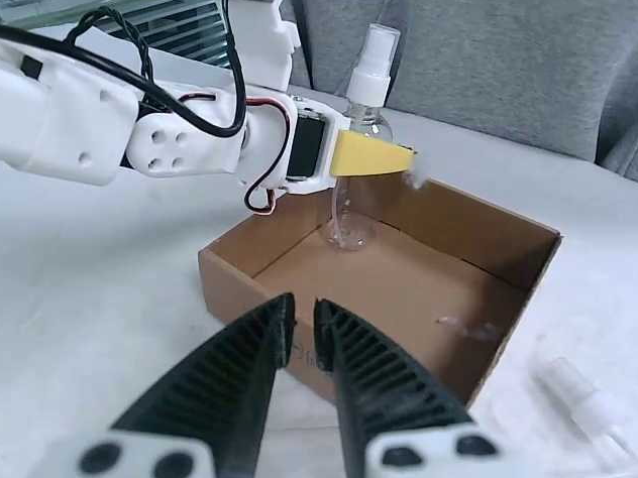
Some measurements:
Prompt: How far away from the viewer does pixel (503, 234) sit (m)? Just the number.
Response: 0.301

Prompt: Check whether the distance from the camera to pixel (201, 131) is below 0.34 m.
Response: yep

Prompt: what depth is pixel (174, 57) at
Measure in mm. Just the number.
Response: 601

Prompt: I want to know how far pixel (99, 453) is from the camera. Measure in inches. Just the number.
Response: 2.8

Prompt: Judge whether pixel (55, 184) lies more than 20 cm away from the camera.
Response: yep

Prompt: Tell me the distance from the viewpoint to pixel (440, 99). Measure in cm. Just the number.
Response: 47.0

